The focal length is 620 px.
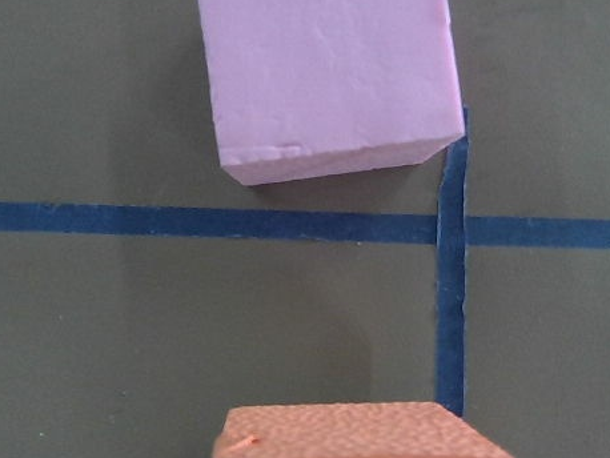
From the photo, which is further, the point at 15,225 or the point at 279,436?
the point at 15,225

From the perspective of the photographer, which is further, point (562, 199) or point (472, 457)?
point (562, 199)

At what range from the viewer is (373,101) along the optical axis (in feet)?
0.482

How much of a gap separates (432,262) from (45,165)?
0.435 ft

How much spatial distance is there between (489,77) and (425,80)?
0.070m

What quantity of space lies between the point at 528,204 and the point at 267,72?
4.19 inches

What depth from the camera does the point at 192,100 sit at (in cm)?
20.6

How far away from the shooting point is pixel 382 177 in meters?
0.206

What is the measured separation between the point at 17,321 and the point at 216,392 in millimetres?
70

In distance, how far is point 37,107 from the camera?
206 mm

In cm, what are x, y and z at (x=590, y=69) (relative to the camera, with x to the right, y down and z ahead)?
(9.6, -5.4, 20.7)

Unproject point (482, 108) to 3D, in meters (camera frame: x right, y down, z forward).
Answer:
(0.060, -0.040, 0.207)

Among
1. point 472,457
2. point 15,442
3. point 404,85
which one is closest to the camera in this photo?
point 472,457

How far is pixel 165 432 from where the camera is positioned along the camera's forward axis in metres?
0.205

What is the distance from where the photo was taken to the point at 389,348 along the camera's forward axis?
0.205 metres

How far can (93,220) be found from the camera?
205 mm

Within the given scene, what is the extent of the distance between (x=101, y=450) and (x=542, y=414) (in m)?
0.146

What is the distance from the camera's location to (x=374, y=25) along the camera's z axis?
0.147 m

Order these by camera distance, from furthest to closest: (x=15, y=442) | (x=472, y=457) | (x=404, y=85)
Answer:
1. (x=15, y=442)
2. (x=404, y=85)
3. (x=472, y=457)

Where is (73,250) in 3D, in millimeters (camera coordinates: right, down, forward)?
(-77, 7, 206)

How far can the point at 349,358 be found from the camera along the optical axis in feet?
0.673

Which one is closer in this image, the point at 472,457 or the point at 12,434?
the point at 472,457

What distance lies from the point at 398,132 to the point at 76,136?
0.115 meters
